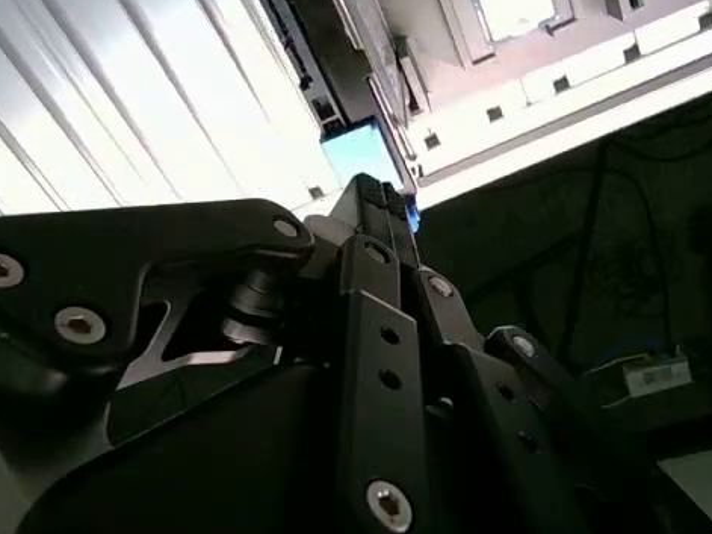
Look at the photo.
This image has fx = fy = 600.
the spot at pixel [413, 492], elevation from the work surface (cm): 30.3
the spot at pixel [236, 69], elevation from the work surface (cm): 0.0
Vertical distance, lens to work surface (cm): 34.7
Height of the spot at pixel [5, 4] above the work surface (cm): 0.0
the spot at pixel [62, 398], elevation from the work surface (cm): 29.9
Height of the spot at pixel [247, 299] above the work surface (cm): 25.9
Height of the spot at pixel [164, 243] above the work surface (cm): 26.8
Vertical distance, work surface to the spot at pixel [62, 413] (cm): 29.9
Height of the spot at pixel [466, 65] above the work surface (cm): 1.9
